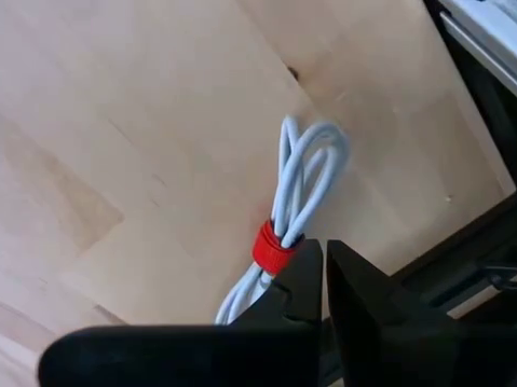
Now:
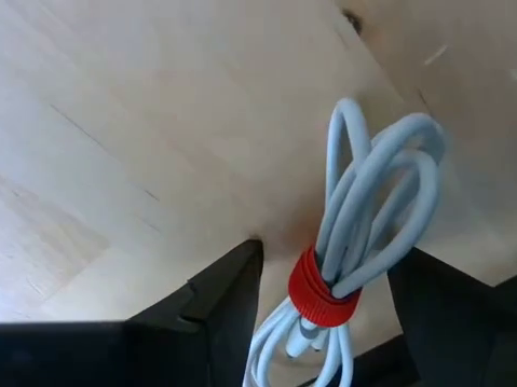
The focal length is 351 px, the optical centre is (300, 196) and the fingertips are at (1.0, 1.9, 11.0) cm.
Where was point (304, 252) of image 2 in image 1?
[263, 224]
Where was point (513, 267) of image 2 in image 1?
[417, 245]
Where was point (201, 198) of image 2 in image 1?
[196, 182]
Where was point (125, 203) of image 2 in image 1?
[143, 185]
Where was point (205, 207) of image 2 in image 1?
[198, 189]
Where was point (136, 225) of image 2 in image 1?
[147, 202]
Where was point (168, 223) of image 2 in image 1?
[170, 201]
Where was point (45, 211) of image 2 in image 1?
[83, 191]
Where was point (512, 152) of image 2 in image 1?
[399, 159]
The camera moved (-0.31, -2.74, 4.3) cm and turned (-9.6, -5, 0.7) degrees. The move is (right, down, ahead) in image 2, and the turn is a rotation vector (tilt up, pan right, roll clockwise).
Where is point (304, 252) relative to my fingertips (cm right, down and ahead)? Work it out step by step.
In image 1: (263, 224)
Lens distortion: small
Corrected for the turn = (263, 224) rotated by (9.6, 5, -0.7) degrees = (294, 165)
Disparity in y = 165 − 252 = -87 px
Pixels from centre = 165 − 196 = -31 px
Depth = (focal length × move down − pixels from centre × move ahead) ÷ disparity = (351 × (-2.74) − (-31) × 4.3) ÷ (-87) = (-961.74 − (-133.3)) ÷ (-87) = -828.44 ÷ (-87) = 9.5 cm
Right of the camera = (x − centre x) × depth ÷ focal length = (304 − 300) × 9.5 ÷ 351 = 0.1 cm
Down from the camera = (y − centre y) × depth ÷ focal length = (252 − 196) × 9.5 ÷ 351 = 1.5 cm
From the fingertips = (right, down, depth) − fingertips = (0.1, 1.5, 9.5) − (1.0, 1.9, 11.0) = (-0.9, -0.4, -1.5) cm
Is that point where the fingertips would close? yes
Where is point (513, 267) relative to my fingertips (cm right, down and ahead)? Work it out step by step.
In image 1: (417, 245)
Lens distortion: small
Corrected for the turn = (417, 245) rotated by (9.6, 5, -0.7) degrees = (451, 185)
Disparity in y = 185 − 267 = -82 px
Pixels from centre = 185 − 196 = -11 px
Depth = (focal length × move down − pixels from centre × move ahead) ÷ disparity = (351 × (-2.74) − (-11) × 4.3) ÷ (-82) = (-961.74 − (-47.3)) ÷ (-82) = -914.44 ÷ (-82) = 11.2 cm
Right of the camera = (x − centre x) × depth ÷ focal length = (513 − 300) × 11.2 ÷ 351 = 6.8 cm
Down from the camera = (y − centre y) × depth ÷ focal length = (267 − 196) × 11.2 ÷ 351 = 2.3 cm
From the fingertips = (right, down, depth) − fingertips = (6.8, 2.3, 11.2) − (1.0, 1.9, 11.0) = (5.8, 0.4, 0.2) cm
Is that point where the fingertips would close? no
